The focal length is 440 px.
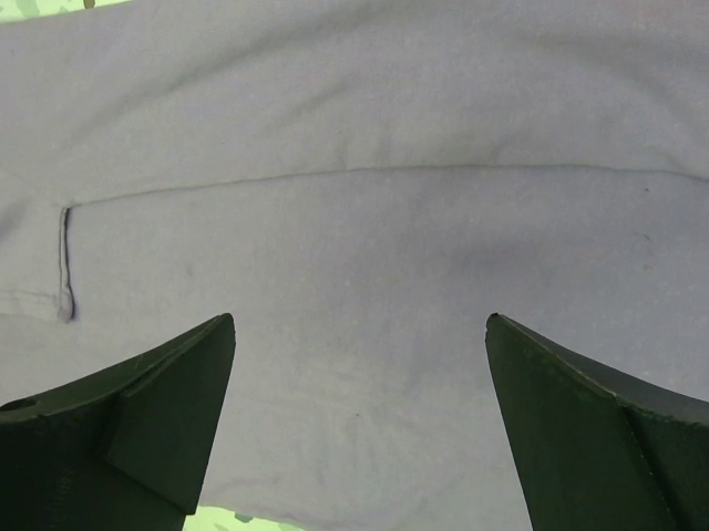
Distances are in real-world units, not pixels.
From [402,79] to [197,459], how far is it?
0.19m

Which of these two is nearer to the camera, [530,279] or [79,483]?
[79,483]

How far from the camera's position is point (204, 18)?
0.768 ft

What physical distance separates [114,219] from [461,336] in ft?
0.78

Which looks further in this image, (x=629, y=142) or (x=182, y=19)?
(x=182, y=19)

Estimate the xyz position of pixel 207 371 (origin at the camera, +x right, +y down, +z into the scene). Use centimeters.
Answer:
(-4.4, 2.8, 12.2)

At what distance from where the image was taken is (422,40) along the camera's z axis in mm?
209

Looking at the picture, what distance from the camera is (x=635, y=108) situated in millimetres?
194

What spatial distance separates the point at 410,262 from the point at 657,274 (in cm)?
12.2

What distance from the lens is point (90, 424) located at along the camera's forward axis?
0.232ft

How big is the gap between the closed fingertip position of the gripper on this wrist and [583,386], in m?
0.08

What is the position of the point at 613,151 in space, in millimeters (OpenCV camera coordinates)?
(116, -57, 201)

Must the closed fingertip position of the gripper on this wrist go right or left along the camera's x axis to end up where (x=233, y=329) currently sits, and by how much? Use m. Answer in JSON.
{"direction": "left", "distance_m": 0.043}

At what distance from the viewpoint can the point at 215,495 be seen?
1.117 ft

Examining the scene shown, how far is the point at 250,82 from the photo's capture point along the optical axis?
0.780ft

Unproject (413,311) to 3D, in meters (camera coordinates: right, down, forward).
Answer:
(0.029, 0.022, 0.251)

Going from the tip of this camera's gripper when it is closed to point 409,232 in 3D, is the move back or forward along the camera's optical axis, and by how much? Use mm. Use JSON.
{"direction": "forward", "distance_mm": 89}

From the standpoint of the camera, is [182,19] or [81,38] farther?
[81,38]

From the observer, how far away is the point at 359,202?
9.50 inches

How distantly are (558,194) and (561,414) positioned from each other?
0.15 m

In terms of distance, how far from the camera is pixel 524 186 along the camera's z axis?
0.22 metres

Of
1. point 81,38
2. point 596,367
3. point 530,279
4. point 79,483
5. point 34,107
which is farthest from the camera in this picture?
point 34,107

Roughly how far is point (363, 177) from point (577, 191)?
0.11m

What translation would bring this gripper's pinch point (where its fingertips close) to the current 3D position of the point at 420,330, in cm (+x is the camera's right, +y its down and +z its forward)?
(3.4, 1.6, 10.4)

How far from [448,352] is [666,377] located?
112mm

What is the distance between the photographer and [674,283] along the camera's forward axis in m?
0.21

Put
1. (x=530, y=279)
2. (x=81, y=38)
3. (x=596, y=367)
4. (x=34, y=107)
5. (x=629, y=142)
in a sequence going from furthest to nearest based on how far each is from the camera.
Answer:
(x=34, y=107), (x=81, y=38), (x=530, y=279), (x=629, y=142), (x=596, y=367)
